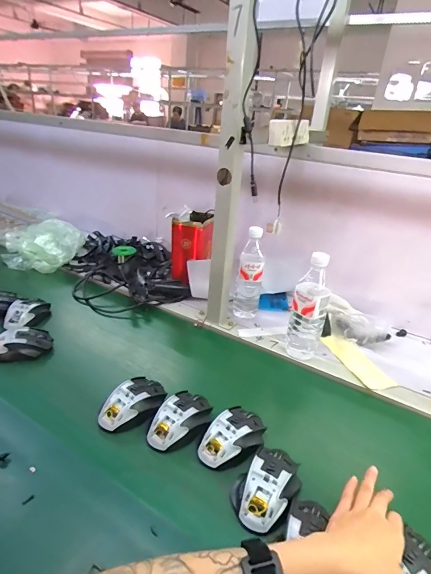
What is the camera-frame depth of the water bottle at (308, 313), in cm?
71.3
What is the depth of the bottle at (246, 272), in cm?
85.0
